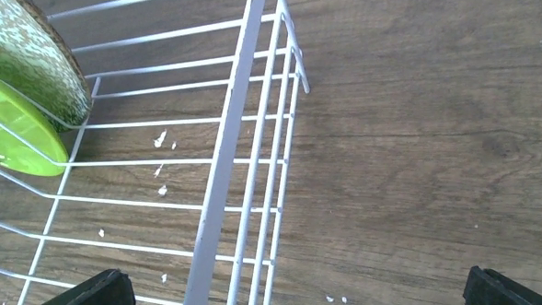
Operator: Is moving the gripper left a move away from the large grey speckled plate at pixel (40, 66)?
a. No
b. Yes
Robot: a
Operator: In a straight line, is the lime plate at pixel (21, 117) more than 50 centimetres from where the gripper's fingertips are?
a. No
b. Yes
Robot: a
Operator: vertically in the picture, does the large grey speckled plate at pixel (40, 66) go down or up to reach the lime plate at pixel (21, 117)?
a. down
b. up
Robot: a
